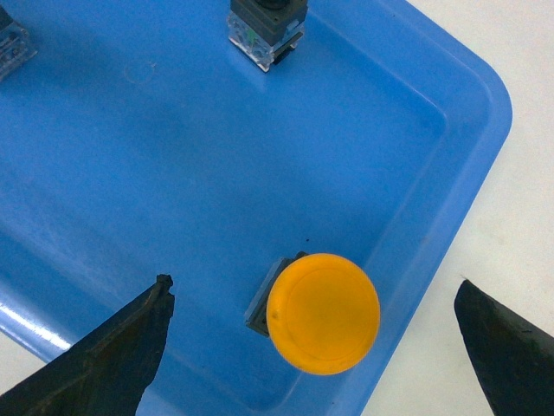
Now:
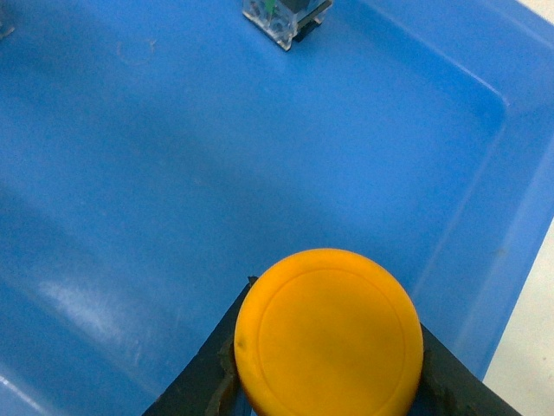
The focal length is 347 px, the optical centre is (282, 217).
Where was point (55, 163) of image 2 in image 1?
[76, 166]
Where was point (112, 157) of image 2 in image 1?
[122, 161]
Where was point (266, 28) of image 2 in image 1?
[248, 52]
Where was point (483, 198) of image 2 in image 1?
[421, 197]
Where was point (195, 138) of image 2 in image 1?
[189, 146]
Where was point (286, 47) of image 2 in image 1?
[265, 69]
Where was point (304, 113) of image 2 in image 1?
[279, 125]
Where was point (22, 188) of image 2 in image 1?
[49, 187]
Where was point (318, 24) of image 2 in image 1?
[293, 49]
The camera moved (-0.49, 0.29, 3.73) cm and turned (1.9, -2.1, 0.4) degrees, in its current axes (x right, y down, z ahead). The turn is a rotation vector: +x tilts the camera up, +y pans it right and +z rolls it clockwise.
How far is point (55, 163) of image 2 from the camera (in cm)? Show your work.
Match in image 1: (76, 166)
Lens distortion: small
Without the rotation = (76, 166) rotated by (-1.9, 2.1, -0.4) degrees = (93, 180)
Shift in x = 93 − 55 = 38 px
Pixels from centre = 93 − 282 = -189 px
Depth = (focal length × move right − pixels from centre × move ahead) ÷ shift = (347 × (-0.49) − (-189) × 3.73) ÷ 38 = (-170.03 − (-704.97)) ÷ 38 = 534.94 ÷ 38 = 14.1 cm
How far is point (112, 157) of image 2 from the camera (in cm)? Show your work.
Match in image 1: (122, 161)
Lens distortion: small
Without the rotation = (122, 161) rotated by (-1.9, 2.1, -0.4) degrees = (138, 175)
Shift in x = 138 − 112 = 26 px
Pixels from centre = 138 − 282 = -144 px
Depth = (focal length × move right − pixels from centre × move ahead) ÷ shift = (347 × (-0.49) − (-144) × 3.73) ÷ 26 = (-170.03 − (-537.12)) ÷ 26 = 367.09 ÷ 26 = 14.1 cm
